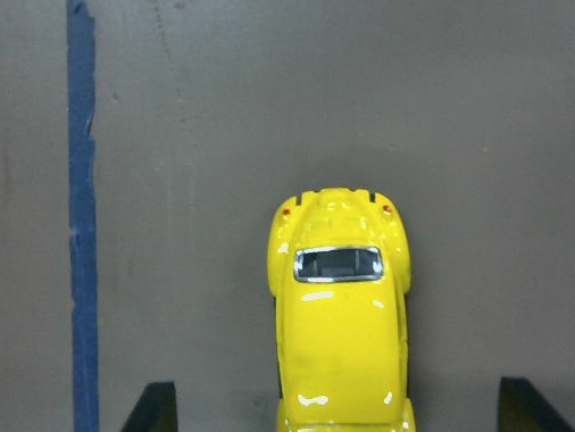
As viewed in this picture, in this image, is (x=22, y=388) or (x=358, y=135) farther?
(x=22, y=388)

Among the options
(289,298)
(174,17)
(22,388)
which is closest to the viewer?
(289,298)

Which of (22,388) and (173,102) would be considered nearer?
(173,102)

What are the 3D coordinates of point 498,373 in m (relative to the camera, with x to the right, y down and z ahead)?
(0.076, 0.057, 0.189)

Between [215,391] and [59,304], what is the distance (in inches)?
2.70

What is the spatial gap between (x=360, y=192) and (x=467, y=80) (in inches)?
2.09

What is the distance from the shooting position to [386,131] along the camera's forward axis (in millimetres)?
182

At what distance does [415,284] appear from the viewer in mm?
189

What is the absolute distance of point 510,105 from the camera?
17.6cm

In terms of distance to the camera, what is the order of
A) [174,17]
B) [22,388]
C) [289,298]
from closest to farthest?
[289,298]
[174,17]
[22,388]

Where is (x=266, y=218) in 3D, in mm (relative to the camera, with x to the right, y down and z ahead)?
(-8, 1, 192)

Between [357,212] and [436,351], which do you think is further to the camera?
[436,351]

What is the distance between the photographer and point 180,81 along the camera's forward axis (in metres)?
0.188

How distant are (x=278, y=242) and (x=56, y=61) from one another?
0.348 feet

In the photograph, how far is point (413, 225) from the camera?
0.611 feet

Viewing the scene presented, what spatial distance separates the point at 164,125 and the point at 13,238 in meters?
0.074

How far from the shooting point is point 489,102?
6.96 inches

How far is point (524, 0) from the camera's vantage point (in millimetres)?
171

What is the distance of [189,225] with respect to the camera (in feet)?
0.639

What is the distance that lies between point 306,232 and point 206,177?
0.047 meters

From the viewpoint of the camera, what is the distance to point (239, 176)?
7.49 inches

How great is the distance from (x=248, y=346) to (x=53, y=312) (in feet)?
0.250

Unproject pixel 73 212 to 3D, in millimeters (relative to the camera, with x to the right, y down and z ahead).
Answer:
(-80, -2, 199)
